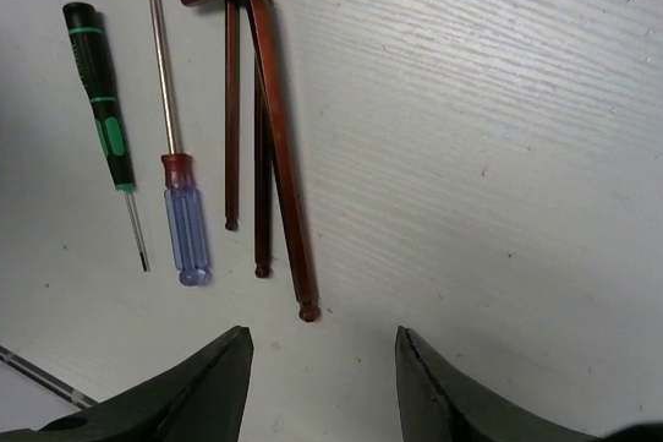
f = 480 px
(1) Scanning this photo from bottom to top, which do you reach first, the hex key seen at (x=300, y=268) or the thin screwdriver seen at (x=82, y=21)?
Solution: the hex key
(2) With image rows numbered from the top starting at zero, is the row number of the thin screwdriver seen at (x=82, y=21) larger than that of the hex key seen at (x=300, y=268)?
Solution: no
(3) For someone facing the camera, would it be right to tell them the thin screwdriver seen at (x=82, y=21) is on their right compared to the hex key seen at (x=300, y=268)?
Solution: yes
